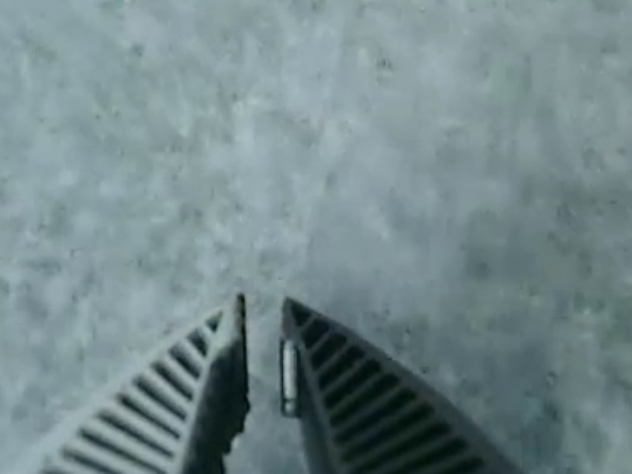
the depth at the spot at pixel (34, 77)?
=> 162 mm
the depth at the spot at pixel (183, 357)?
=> 110 mm
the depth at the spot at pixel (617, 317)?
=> 167 mm
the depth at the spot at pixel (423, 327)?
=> 161 mm
